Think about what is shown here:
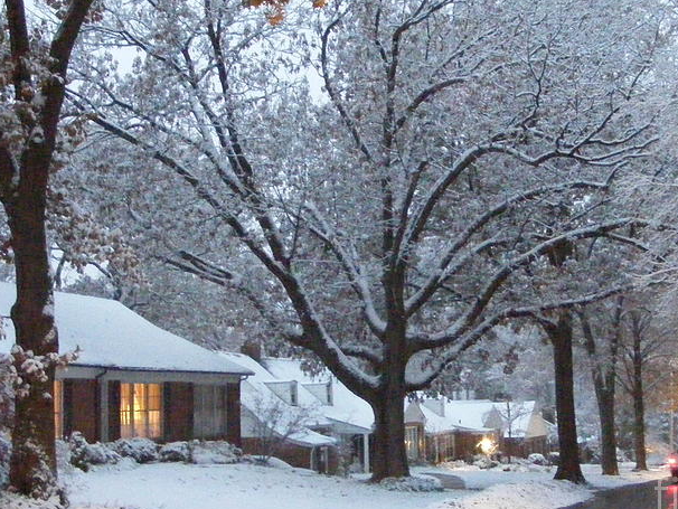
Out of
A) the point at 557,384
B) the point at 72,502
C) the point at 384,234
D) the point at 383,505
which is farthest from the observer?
the point at 557,384

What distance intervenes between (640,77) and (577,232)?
13.1 feet

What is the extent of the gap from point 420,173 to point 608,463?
26.3 meters

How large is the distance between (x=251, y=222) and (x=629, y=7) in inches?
443

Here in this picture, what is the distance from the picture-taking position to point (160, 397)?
117 feet

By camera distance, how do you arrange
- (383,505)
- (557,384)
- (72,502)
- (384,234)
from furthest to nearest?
(557,384), (384,234), (383,505), (72,502)

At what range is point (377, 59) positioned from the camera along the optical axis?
2533 centimetres

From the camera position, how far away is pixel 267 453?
42.2m

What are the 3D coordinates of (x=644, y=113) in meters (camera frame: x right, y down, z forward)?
(6.40, -2.95, 22.21)

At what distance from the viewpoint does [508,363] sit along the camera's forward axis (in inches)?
1279

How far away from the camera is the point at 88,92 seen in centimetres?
2518

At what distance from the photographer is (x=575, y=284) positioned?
2806 cm

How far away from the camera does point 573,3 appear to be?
25.2m

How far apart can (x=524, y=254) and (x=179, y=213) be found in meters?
8.63

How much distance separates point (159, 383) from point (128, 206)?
10894mm

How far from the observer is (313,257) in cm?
2859

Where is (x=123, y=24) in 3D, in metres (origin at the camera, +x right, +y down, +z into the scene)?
(-5.05, -5.41, 25.04)

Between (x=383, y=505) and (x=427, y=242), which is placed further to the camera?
(x=427, y=242)

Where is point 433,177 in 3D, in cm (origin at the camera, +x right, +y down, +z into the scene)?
(244, -199, 2752)

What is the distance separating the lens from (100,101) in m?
25.2

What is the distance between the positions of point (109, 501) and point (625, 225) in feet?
46.8

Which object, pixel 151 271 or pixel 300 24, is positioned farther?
pixel 151 271
